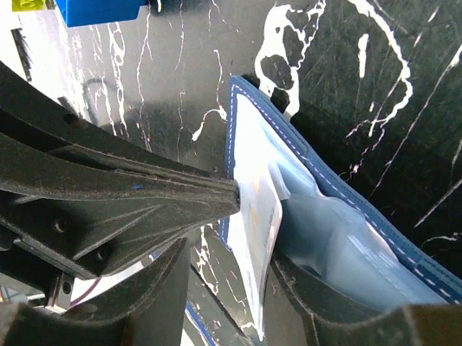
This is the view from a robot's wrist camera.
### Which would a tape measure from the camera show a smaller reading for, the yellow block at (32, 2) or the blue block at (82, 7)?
The blue block

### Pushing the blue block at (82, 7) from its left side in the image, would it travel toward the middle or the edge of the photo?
The middle

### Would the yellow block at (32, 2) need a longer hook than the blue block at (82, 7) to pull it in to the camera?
Yes

